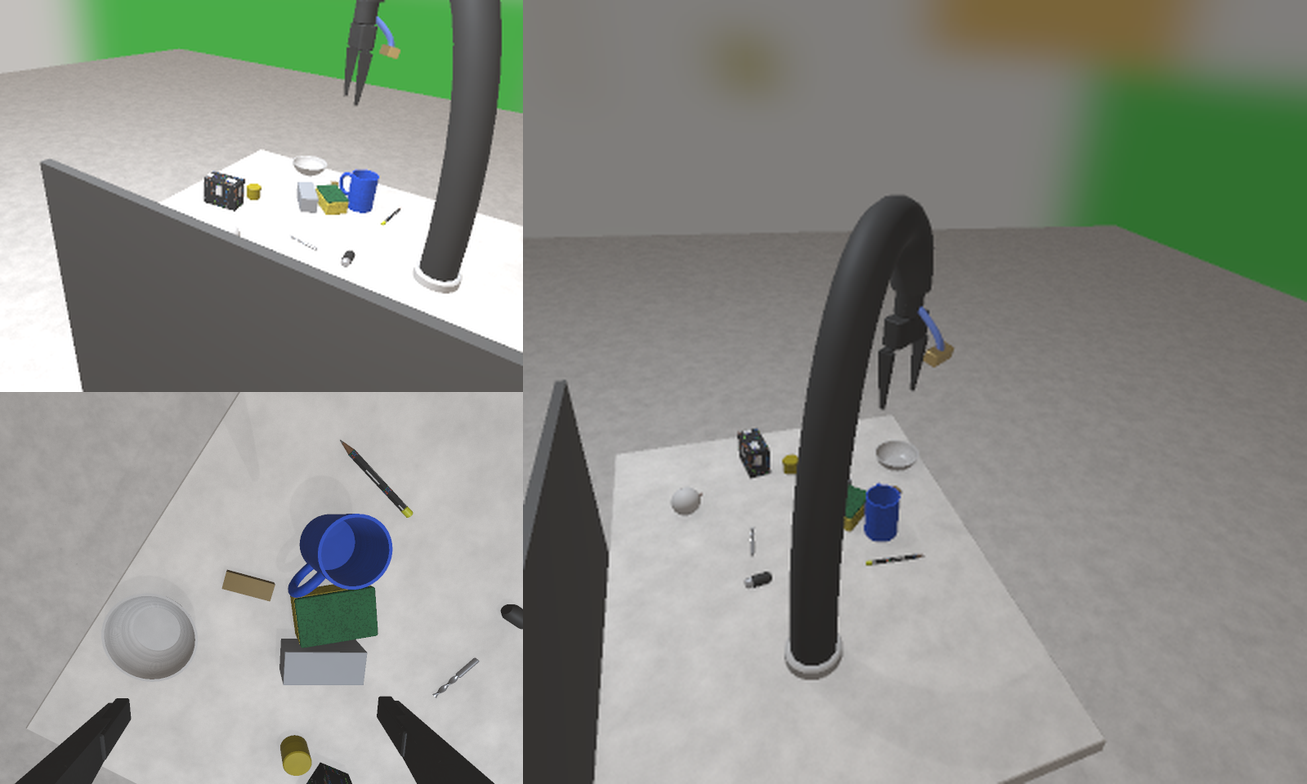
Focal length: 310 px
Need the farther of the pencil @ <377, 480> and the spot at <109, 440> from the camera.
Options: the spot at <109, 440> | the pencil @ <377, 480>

the spot at <109, 440>

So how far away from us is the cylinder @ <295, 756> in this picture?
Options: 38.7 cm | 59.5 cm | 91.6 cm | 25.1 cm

38.7 cm

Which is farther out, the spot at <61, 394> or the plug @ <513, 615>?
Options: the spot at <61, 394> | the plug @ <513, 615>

the spot at <61, 394>

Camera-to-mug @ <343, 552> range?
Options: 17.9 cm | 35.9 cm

35.9 cm

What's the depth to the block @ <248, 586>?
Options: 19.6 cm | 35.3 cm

35.3 cm

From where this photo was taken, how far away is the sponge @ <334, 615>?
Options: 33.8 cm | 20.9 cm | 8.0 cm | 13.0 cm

33.8 cm

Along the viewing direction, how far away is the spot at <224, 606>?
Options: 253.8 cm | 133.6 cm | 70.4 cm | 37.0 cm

37.0 cm

